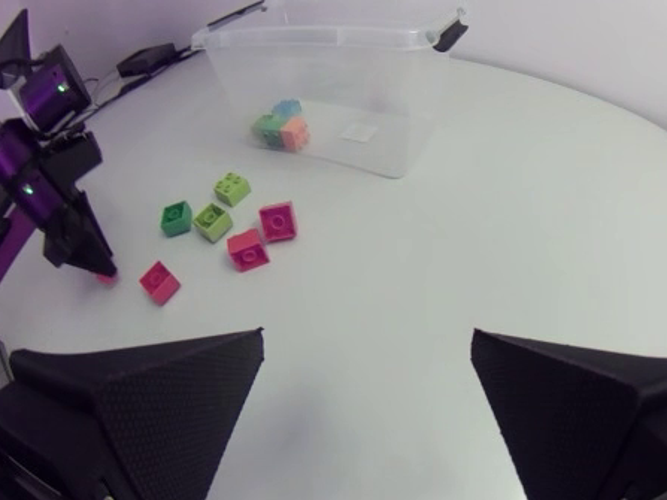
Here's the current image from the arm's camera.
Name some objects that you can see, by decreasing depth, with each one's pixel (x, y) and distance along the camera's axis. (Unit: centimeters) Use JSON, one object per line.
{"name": "lime green toy block", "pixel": [267, 127], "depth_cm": 39.5}
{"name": "red toy block", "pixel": [294, 135], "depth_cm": 38.6}
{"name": "lime green toy block", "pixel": [232, 188], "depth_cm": 35.8}
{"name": "blue toy block", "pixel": [287, 108], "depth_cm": 35.0}
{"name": "lime green toy block", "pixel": [176, 218], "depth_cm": 34.1}
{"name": "lime green toy block", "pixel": [214, 221], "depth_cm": 33.2}
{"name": "red toy block", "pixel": [278, 221], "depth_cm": 32.1}
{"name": "red toy block", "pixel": [246, 251], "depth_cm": 29.7}
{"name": "red toy block", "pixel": [158, 282], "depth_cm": 28.8}
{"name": "clear plastic bin", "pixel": [367, 76], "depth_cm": 27.0}

